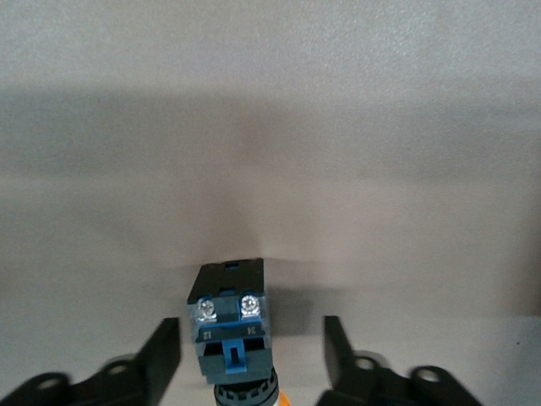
<question>Find the gripper-frame vertical offset from the pointing axis to the yellow-capped button seen at x=230, y=314. Report lengths in cm.</question>
<answer>Target offset 2.5 centimetres up.</answer>
<question>What's the sideways correction so the jaws line up with the yellow-capped button seen at x=230, y=314, in cm?</question>
<answer>0.6 centimetres to the left to line up with the yellow-capped button seen at x=230, y=314.</answer>
